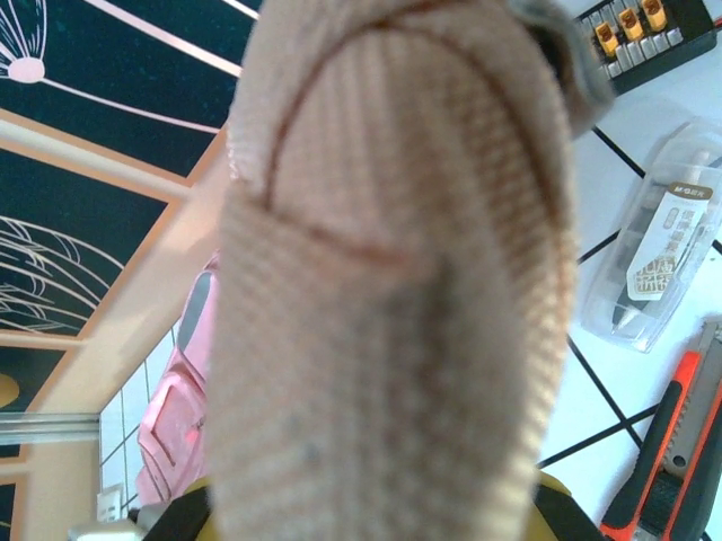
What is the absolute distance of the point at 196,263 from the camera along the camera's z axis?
0.623 m

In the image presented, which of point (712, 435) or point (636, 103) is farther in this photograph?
point (636, 103)

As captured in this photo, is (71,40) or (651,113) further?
(71,40)

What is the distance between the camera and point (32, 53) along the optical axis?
367mm

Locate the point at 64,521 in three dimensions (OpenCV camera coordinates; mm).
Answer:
(-512, 426, 764)

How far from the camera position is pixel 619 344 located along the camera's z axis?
0.907 ft

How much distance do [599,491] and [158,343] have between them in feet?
2.193

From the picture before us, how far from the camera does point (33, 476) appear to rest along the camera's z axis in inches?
30.58

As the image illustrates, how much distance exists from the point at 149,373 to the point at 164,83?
493mm

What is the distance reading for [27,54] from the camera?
36.6 cm

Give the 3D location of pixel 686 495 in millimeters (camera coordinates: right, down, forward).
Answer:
(169, 114, 228)

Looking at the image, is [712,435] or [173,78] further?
[173,78]

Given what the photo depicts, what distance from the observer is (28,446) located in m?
0.797

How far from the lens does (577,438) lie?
0.927 ft

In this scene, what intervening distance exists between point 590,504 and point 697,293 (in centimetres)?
14.1

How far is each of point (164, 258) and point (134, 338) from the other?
199 mm

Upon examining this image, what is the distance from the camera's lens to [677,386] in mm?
245

